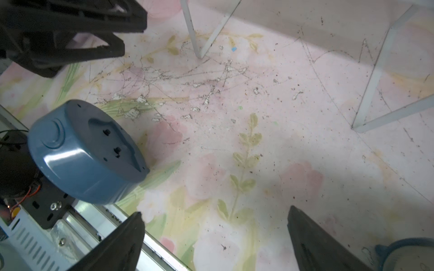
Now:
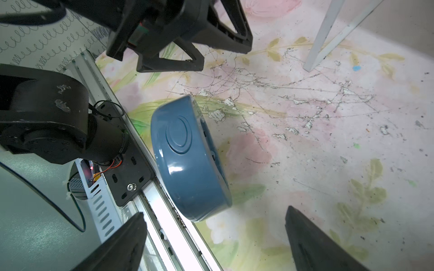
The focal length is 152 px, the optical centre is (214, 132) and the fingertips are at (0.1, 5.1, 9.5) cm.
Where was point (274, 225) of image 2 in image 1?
[191, 188]
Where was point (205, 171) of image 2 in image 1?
[84, 157]
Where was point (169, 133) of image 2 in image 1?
[42, 135]
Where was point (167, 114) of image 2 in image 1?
[41, 120]
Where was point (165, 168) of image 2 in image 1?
[47, 167]
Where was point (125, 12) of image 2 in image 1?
out of view
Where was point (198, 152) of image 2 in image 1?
[73, 142]
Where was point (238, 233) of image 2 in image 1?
[165, 206]
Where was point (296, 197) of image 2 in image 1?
[205, 160]
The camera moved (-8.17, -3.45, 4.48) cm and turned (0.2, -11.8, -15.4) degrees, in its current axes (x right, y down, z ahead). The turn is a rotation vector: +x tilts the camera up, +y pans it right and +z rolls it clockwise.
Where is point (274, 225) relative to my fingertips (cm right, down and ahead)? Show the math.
Same point in image 1: (191, 188)
Lens distortion: small
Without the rotation = (191, 188) rotated by (-0.2, 11.8, 15.4) degrees = (208, 184)
Shift in x = 208 − 274 = -66 px
Pixels from centre = 208 − 214 = -6 px
Depth = (focal length × move right − pixels from centre × move ahead) / shift = (152 × (-8.17) − (-6) × 4.48) / (-66) = (-1241.84 − (-26.88)) / (-66) = -1214.96 / (-66) = 18.4 cm
Right of the camera ≈ 7.2 cm
Down from the camera ≈ 10.6 cm
From the fingertips = (right, down, depth) − fingertips = (7.2, 10.6, 18.4) − (0.1, 5.1, 9.5) = (7.1, 5.5, 8.9) cm
Between the fingers? no
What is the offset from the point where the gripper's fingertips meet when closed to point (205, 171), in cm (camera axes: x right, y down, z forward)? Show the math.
Same point in image 1: (84, 157)
Lens distortion: small
Without the rotation = (84, 157) rotated by (-0.2, 11.8, 15.4) degrees = (129, 127)
Shift in x = 129 − 205 = -76 px
Pixels from centre = 129 − 214 = -85 px
Depth = (focal length × move right − pixels from centre × move ahead) / shift = (152 × (-8.17) − (-85) × 4.48) / (-76) = (-1241.84 − (-380.8)) / (-76) = -861.04 / (-76) = 11.3 cm
Right of the camera ≈ -0.7 cm
Down from the camera ≈ 2.7 cm
From the fingertips = (right, down, depth) − fingertips = (-0.7, 2.7, 11.3) − (0.1, 5.1, 9.5) = (-0.8, -2.4, 1.8) cm
Between the fingers? no
